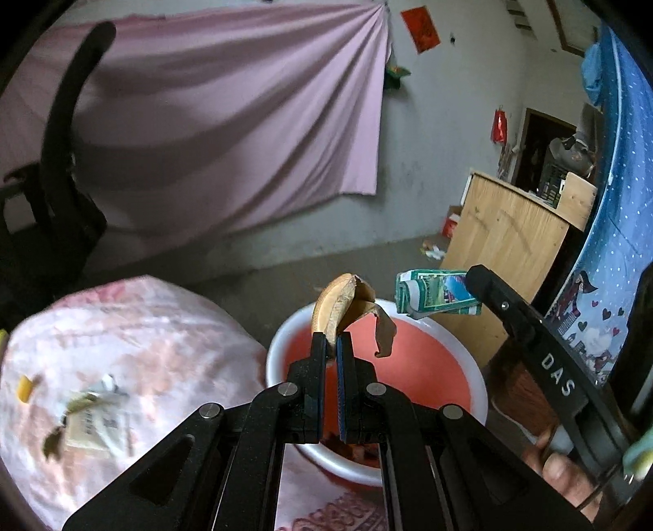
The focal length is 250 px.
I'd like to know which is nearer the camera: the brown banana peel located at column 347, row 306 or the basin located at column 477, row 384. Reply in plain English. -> The nearer to the camera, of the brown banana peel located at column 347, row 306 and the basin located at column 477, row 384, is the brown banana peel.
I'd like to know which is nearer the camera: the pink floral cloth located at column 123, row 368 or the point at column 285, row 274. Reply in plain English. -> The nearer to the camera, of the pink floral cloth located at column 123, row 368 and the point at column 285, row 274, is the pink floral cloth located at column 123, row 368.
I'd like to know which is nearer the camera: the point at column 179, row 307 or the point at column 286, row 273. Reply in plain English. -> The nearer to the camera, of the point at column 179, row 307 and the point at column 286, row 273, is the point at column 179, row 307.
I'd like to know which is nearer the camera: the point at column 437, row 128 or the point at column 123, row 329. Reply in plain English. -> The nearer to the camera, of the point at column 437, row 128 and the point at column 123, row 329, is the point at column 123, row 329.
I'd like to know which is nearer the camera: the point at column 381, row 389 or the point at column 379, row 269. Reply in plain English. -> The nearer to the camera, of the point at column 381, row 389 and the point at column 379, row 269, is the point at column 381, row 389.
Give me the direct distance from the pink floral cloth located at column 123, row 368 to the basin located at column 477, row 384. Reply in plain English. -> A straight line from the pink floral cloth located at column 123, row 368 to the basin located at column 477, row 384 would be 41.9cm long.
